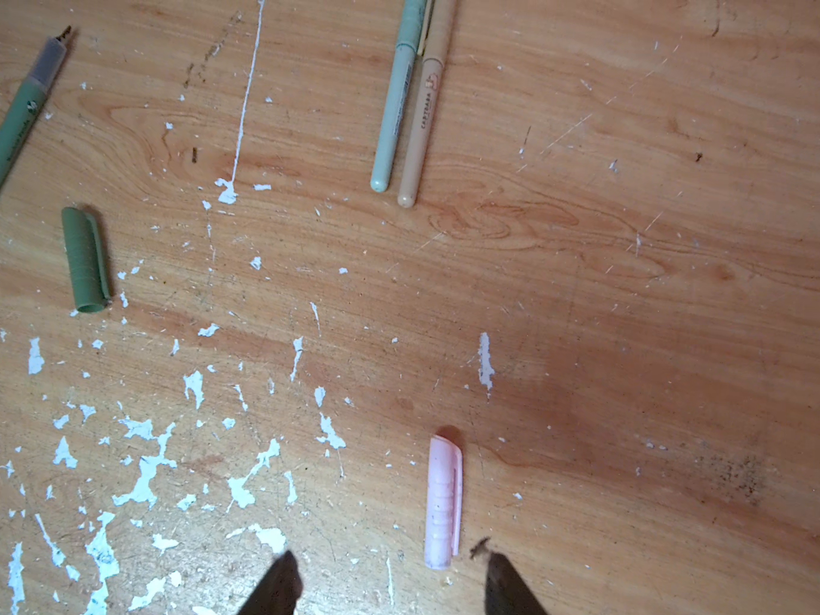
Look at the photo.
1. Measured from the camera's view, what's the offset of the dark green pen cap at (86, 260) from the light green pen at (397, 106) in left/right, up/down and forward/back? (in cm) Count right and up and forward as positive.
-17.5, -8.3, -0.2
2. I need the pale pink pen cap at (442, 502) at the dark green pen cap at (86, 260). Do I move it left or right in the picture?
left
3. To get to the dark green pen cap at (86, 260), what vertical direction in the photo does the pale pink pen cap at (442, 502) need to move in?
up
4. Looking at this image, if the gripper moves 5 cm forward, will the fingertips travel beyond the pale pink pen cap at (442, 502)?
no
